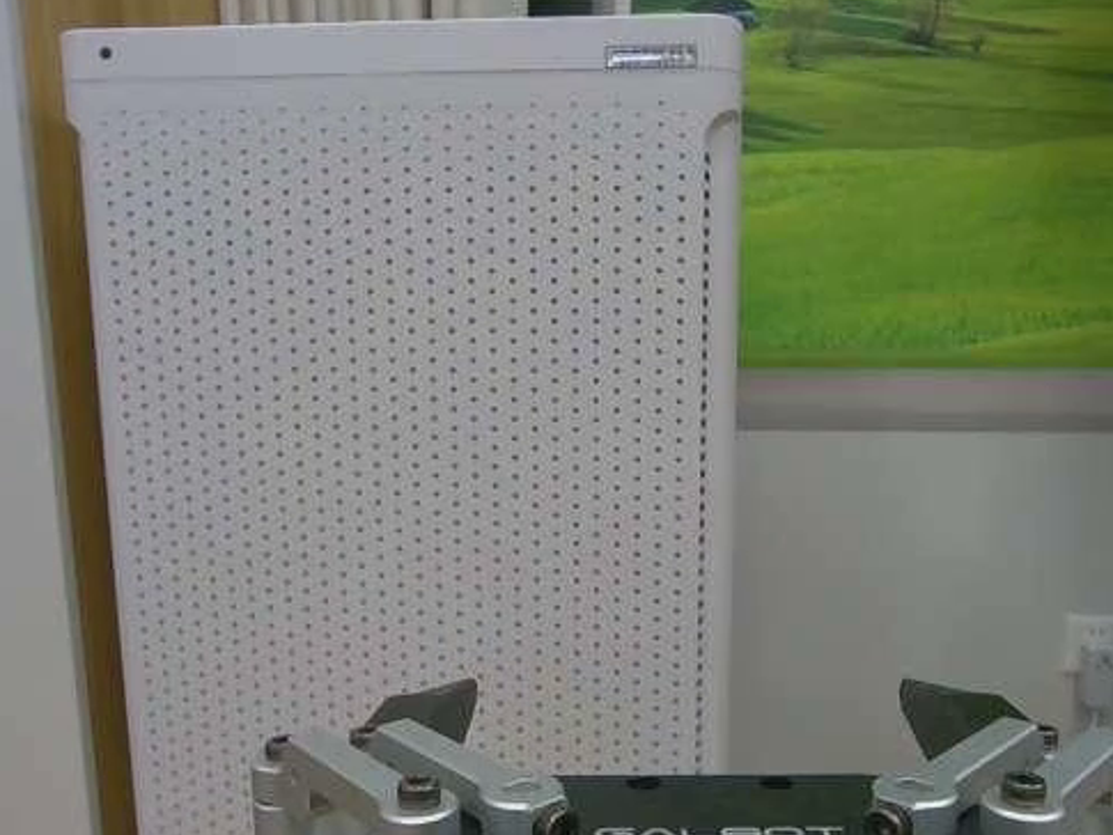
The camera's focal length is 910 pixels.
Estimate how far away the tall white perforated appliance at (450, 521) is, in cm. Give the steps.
Real span ≈ 54.0 cm
Endpoints: (113, 530), (728, 515)
Span in the image = √((728 - 113)² + (530 - 515)²) = 615 px
Depth = focal length × real span / span in the image = 910 × 54.0 / 615 = 79.9 cm
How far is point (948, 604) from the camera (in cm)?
126.8
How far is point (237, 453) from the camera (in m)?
0.77
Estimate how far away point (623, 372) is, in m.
0.73
